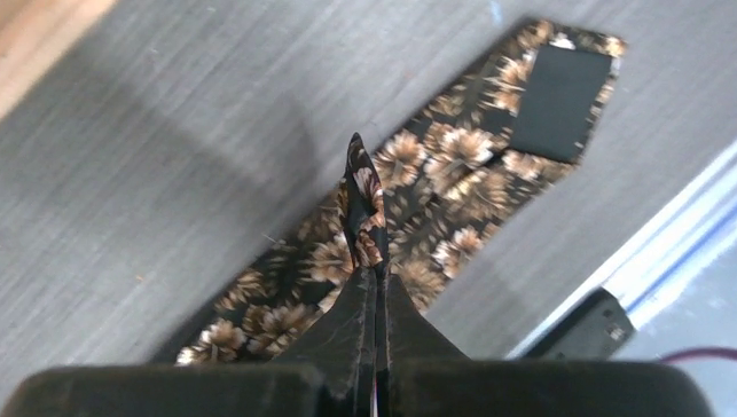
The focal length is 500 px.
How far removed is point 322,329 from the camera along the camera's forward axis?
0.098m

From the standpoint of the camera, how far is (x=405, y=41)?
0.555 feet

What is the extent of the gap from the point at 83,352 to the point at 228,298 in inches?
2.10

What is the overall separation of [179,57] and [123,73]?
0.051ft

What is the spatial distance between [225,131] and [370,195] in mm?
55

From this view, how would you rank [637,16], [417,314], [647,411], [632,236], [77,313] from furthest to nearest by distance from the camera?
[632,236], [637,16], [77,313], [417,314], [647,411]

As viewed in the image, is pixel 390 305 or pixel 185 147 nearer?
pixel 390 305

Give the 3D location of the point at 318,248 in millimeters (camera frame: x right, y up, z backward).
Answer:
(-19, -15, -187)

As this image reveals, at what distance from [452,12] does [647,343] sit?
326 mm

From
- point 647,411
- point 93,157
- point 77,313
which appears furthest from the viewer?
point 77,313

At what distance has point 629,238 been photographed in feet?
0.954

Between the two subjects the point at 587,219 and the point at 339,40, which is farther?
the point at 587,219

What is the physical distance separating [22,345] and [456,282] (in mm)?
177

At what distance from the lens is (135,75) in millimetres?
141

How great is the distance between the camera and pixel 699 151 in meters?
0.276

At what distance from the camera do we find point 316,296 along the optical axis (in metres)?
0.194

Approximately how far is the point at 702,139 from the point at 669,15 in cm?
9.2

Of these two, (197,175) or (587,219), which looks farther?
(587,219)

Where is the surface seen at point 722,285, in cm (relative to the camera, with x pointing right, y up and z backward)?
(28.6, -6.2, -38.4)

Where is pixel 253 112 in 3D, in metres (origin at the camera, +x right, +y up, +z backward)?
(-0.036, 0.030, -0.160)

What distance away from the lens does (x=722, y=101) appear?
0.862 feet

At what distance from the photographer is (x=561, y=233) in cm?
25.9

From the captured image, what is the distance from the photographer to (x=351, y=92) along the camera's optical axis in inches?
6.69
